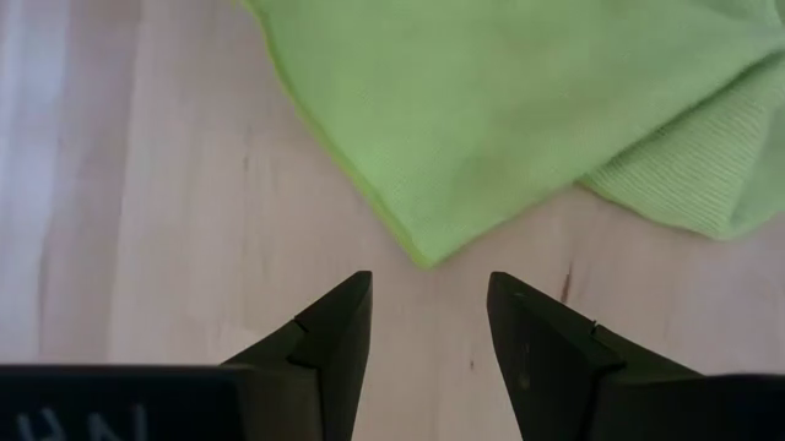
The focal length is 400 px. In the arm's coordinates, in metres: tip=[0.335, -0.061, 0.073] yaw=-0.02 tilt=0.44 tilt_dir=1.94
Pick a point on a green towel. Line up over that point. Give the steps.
Green towel: pixel (478, 102)
Spot straight below the gripper: (447, 276)
Gap right in the image ≈ 0.015 m
Gap up in the image ≈ 0.080 m
Image right, in the arm's axes = (cos(yaw), sin(yaw)) = (cos(-0.02), sin(-0.02)) = (1.000, -0.020)
Image up, in the arm's axes = (-sin(yaw), cos(yaw)) = (0.020, 1.000)
Move = gap right × image right + gap up × image up = 0.015 × (1.000, -0.020) + 0.080 × (0.020, 1.000) = (0.017, 0.080) m
Goal = tip + move = (0.335, -0.061) + (0.017, 0.080) = (0.352, 0.019) m
Distance to move = √(0.017² + 0.080²) = 0.082 m
Lined up already (within 0.02 m)? 0.082 ≥ 0.02, so no
